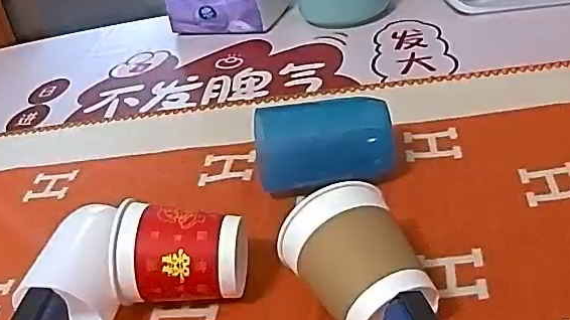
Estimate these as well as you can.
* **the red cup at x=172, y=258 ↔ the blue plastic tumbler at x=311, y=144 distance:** 142 millimeters.
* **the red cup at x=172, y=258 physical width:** 59 millimeters.
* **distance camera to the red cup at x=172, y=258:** 373 millimeters.
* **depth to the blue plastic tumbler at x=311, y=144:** 451 millimeters.
